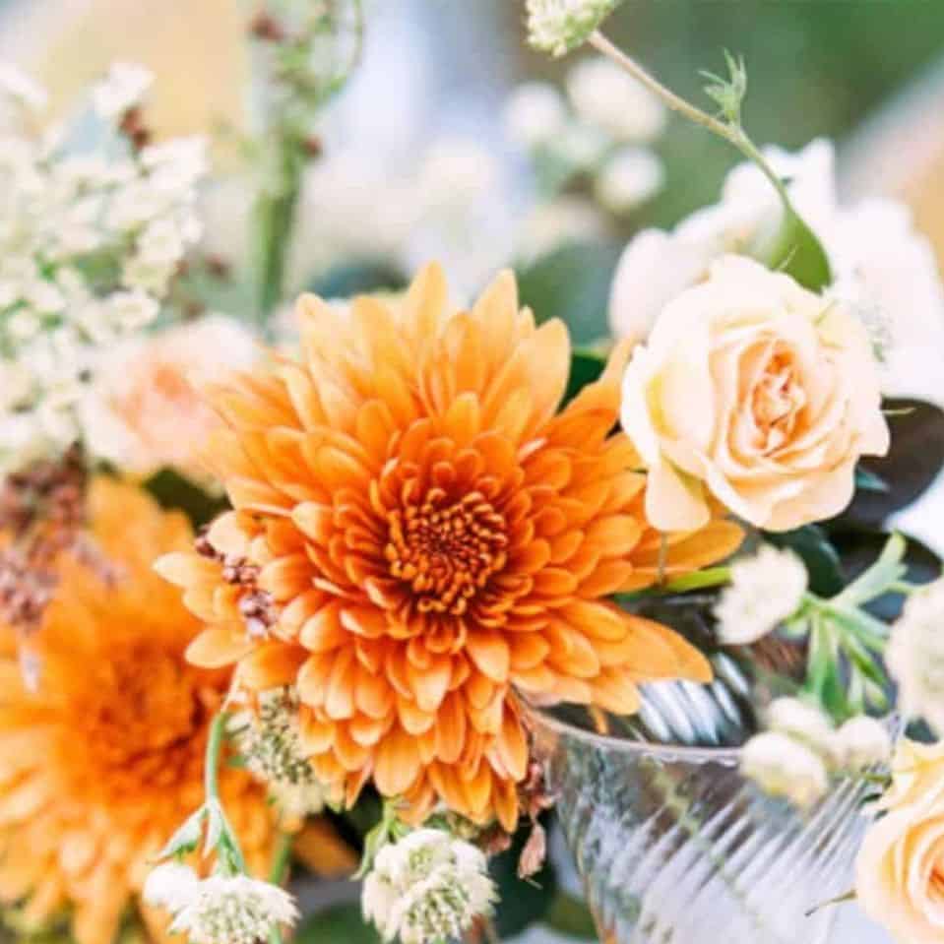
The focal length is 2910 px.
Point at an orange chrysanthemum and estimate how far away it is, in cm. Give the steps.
Location: (432, 542)
Edges: (358, 298), (507, 824)
Size in pixels = sqrt((507 - 358)**2 + (824 - 298)**2) = 547 px
Real size ~ 10.8 cm
Distance = focal length * real size / size in pixels = 2910 * 10.8 / 547 = 57.5 cm
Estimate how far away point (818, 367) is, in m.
0.551
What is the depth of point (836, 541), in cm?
65.9
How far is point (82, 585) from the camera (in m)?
0.712
